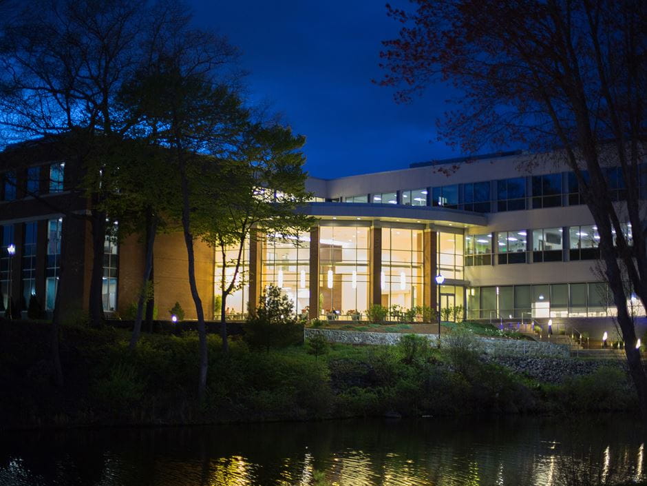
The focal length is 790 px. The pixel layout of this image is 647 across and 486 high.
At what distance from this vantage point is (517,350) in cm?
3912

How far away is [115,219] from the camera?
36.4 metres

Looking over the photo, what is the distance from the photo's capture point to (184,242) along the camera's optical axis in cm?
4888

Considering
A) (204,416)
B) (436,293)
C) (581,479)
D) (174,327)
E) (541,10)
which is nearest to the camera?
(541,10)

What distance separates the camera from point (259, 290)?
5153cm

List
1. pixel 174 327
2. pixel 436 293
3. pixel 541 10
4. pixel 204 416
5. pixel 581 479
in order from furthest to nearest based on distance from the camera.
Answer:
pixel 436 293 → pixel 174 327 → pixel 204 416 → pixel 581 479 → pixel 541 10

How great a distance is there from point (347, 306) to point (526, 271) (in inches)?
520

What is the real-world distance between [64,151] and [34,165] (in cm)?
659

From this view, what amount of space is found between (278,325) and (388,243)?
68.8 ft

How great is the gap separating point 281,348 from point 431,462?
14929 mm

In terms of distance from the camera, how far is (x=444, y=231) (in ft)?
179

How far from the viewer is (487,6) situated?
11102 millimetres

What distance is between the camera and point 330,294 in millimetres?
50969

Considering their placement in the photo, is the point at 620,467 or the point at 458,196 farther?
the point at 458,196

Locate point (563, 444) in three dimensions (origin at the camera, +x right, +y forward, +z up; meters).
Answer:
(6.92, 22.80, -5.82)

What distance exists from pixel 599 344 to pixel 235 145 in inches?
1147

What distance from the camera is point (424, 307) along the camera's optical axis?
48875mm

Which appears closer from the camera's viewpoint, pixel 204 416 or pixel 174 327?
pixel 204 416

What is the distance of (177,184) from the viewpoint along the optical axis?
89.9 feet

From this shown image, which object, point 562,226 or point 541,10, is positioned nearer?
point 541,10

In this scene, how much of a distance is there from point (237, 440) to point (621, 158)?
14.5m

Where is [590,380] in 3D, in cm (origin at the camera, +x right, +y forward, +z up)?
(1145, 3394, -588)

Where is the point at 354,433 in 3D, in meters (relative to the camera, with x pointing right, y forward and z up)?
(0.95, 24.64, -5.92)
